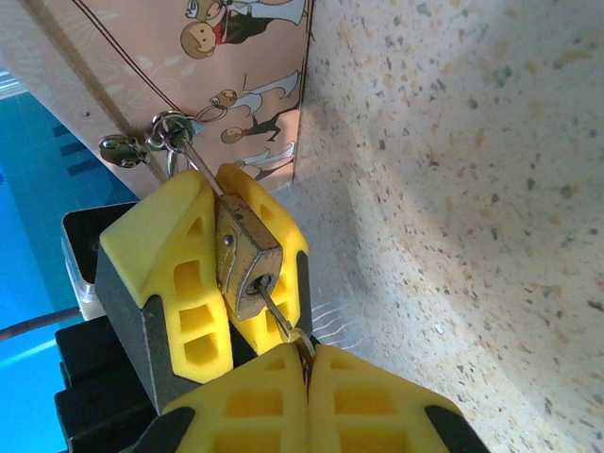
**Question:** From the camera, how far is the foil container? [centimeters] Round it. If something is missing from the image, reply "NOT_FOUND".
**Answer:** NOT_FOUND

**Question:** Let me check the distance from pixel (317,202) to pixel (240,420). [centimeters] Round it.
**Answer:** 16 cm

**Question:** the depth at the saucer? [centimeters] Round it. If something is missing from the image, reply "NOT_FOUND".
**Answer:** NOT_FOUND

**Question:** distance from camera to the keyhole? [centimeters] Round it. If something is missing from the image, reply "NOT_FOUND".
**Answer:** 11 cm

**Question:** how far pixel (170,132) from pixel (451,88)
[centimeters] Round it.
**Answer:** 10 cm

